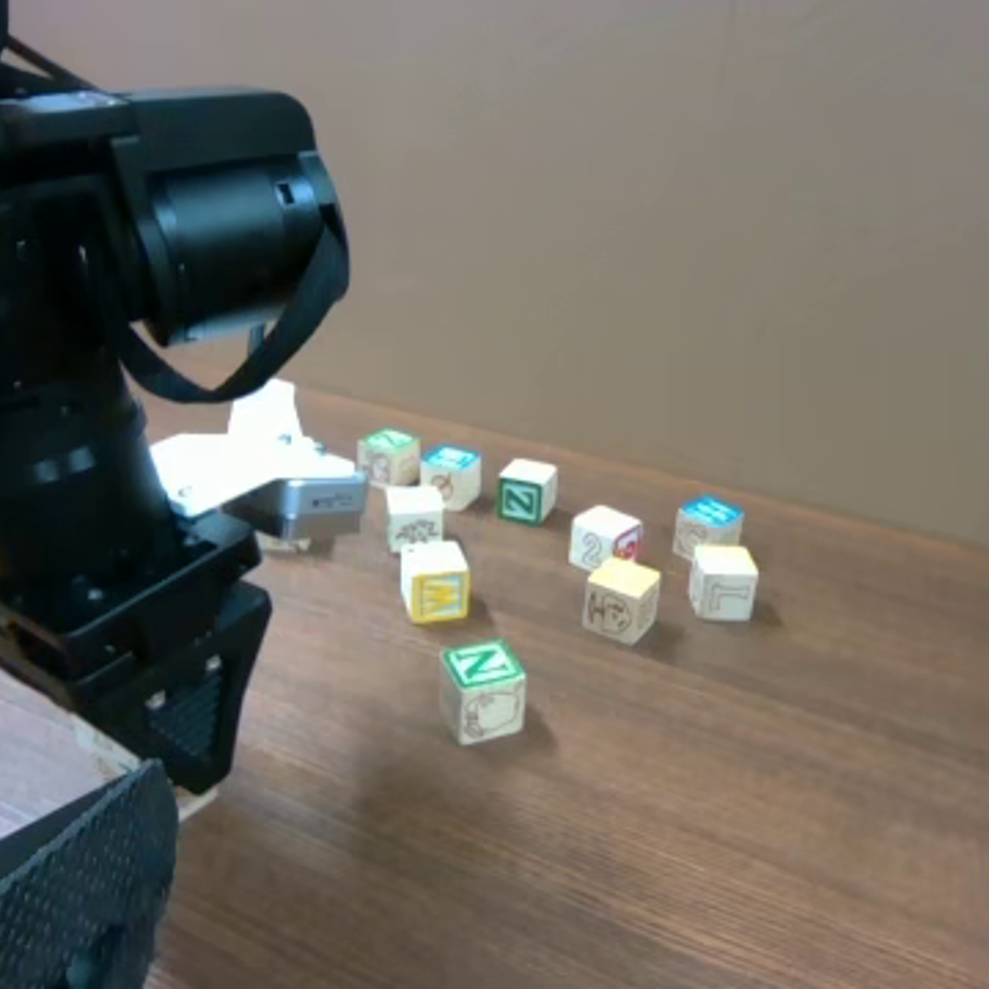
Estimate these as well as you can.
Q1. Estimate the left/right move needed to align the gripper with the pale block at (484, 677). Use cm.
A1. 5 cm left

Q2. What's the spacing between the jaw tips and the pale cube at (624, 581) in cm?
A2. Around 36 cm

Q3. how much further does the gripper need to advance to be level with the pale block at (484, 677)
Use cm.
A3. Around 23 cm

